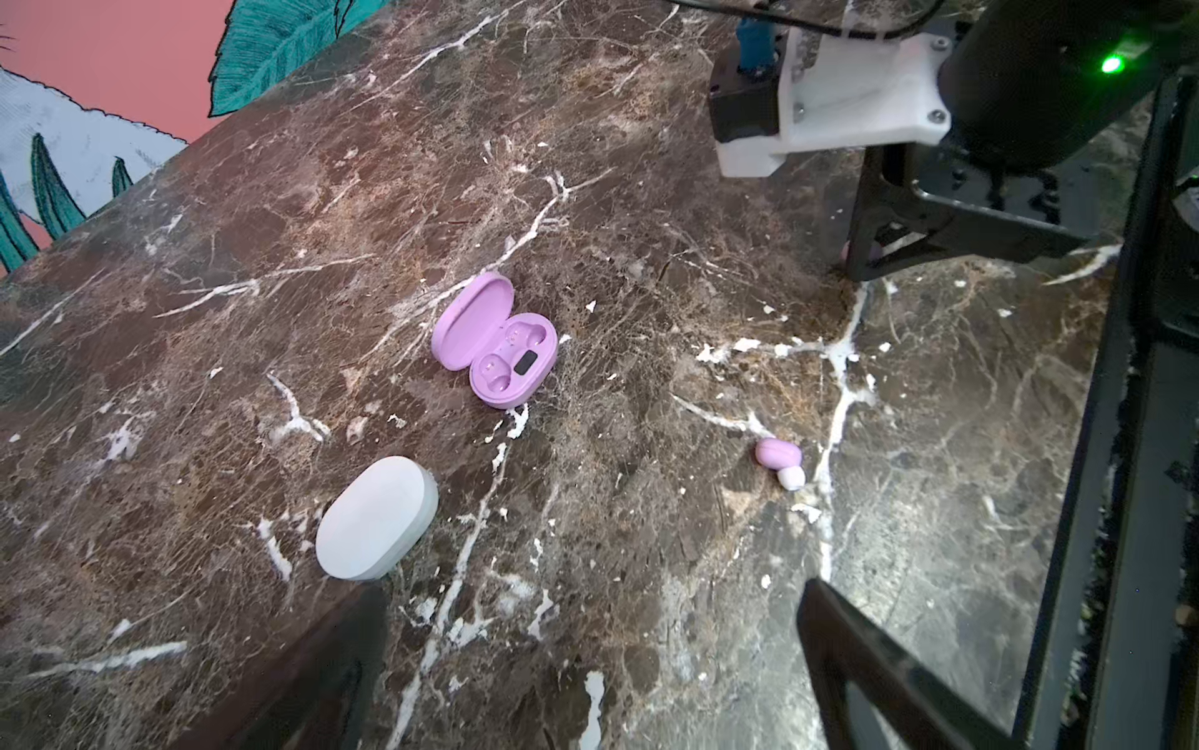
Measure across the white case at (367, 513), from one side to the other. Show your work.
True size ≈ 4.4 cm
Edge pixels: (343, 491), (408, 550)
Apparent size = √((408 − 343)² + (550 − 491)²) = 88 px
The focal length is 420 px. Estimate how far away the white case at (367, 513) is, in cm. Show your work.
Distance = focal length × true size / apparent size = 420 × 4.4 / 88 = 21.0 cm
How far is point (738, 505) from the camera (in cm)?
21.5
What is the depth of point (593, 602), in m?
0.203
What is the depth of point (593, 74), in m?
0.393
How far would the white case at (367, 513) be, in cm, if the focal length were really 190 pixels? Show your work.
Distance = focal length × true size / apparent size = 190 × 4.4 / 88 = 9.5 cm
